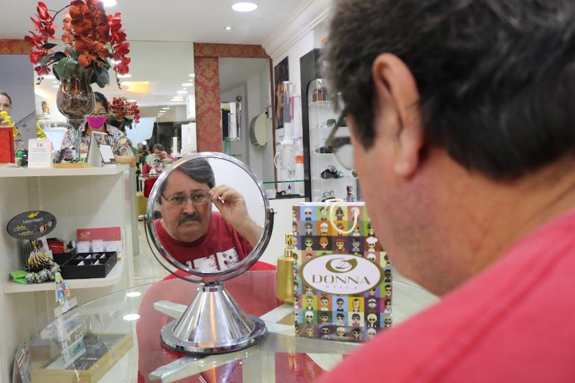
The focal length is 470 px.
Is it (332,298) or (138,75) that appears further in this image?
(138,75)

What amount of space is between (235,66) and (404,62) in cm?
531

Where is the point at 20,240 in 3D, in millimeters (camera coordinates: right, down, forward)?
(-919, 170, 1613)

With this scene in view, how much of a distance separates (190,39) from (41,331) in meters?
4.43

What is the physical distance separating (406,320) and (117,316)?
112 cm

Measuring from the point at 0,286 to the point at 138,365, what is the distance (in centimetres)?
77

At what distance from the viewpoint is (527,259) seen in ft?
0.83

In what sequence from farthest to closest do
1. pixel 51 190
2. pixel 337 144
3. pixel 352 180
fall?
pixel 352 180 > pixel 51 190 > pixel 337 144

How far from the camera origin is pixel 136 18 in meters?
4.34

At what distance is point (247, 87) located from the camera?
547cm

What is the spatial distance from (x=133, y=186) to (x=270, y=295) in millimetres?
2672

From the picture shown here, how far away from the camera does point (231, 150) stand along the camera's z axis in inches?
214

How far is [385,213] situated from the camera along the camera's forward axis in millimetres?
438

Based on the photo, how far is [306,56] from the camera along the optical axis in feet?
14.0

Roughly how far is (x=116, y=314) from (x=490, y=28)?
46.9 inches

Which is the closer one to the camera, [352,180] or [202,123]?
[352,180]

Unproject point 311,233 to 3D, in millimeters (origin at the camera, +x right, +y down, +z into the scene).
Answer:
(46, 80, 900)

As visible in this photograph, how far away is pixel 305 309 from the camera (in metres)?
0.93

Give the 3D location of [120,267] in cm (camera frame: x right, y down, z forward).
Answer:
(-62, 28, 173)

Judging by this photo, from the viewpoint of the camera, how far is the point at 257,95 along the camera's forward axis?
17.8 ft

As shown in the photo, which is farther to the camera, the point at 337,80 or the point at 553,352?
the point at 337,80

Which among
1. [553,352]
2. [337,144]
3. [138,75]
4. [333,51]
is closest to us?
[553,352]

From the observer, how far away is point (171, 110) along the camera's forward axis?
202 inches
